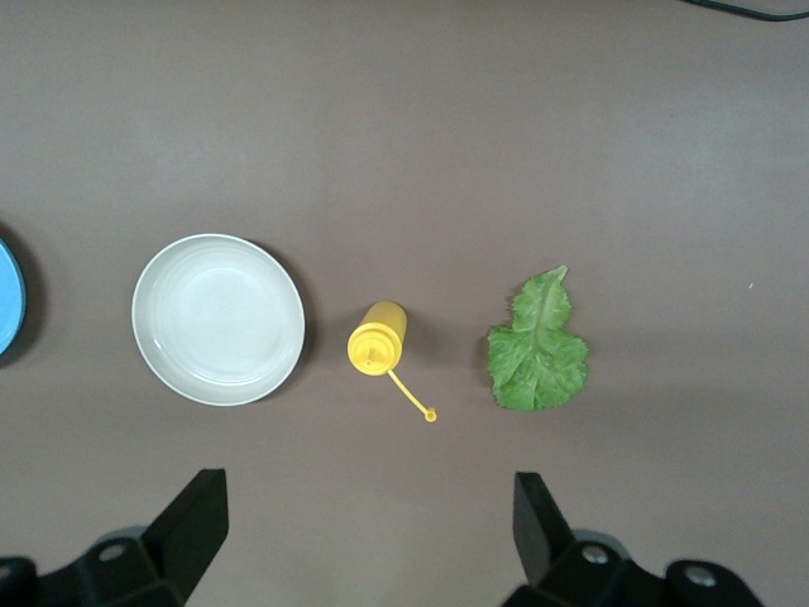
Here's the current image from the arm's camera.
Which way should the leaf near (537, 367) slide to get closer to the centre of the photo, left or right? Return JSON. -> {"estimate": "left"}
Suppose the yellow squeeze bottle near (377, 340) is dragged straight away from the leaf near (537, 367). Which way does it move in the camera's view, left or right? Return JSON. -> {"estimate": "left"}
With x increasing rightward, is the step dx from the image centre to the plate near (218, 309) positive? Return JSON. -> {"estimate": "no"}
Taking x to grow rightward, would the offset dx = x_object - x_centre for the plate near (218, 309) be positive or negative? Return JSON. -> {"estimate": "negative"}
